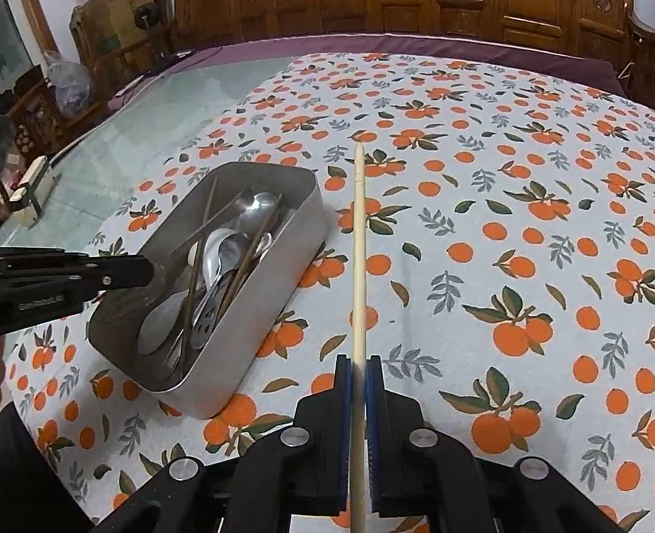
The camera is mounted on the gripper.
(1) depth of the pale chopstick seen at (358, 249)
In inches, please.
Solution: 6.0 inches
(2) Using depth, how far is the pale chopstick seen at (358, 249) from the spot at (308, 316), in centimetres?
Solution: 12.3 centimetres
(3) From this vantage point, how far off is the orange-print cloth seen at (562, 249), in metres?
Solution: 0.252 metres
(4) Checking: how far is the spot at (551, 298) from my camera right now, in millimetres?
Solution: 227 millimetres
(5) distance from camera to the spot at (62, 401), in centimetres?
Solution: 25.5 centimetres
